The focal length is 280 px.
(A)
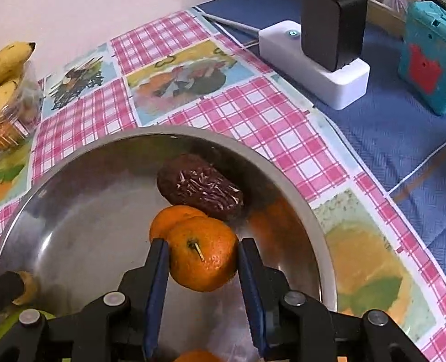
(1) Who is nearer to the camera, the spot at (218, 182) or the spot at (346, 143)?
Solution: the spot at (218, 182)
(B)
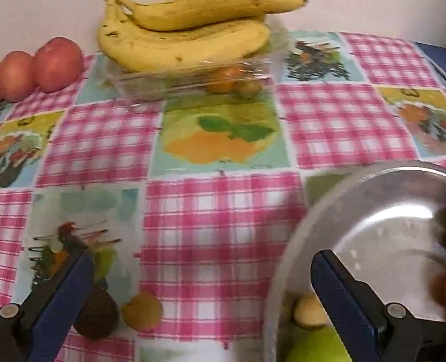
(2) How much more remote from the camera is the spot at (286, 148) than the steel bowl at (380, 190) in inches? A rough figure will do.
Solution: 2 in
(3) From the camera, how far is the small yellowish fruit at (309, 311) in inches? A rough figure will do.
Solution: 6 in
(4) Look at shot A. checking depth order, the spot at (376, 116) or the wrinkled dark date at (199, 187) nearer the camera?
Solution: the wrinkled dark date at (199, 187)
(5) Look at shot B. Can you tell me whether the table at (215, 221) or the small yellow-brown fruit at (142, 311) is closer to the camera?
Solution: the small yellow-brown fruit
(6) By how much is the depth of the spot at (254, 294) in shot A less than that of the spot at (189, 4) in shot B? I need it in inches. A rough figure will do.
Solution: 6 in
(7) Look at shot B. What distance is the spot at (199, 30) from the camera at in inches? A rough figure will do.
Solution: 10 in
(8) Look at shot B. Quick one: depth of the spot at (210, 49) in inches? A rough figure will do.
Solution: 9 in
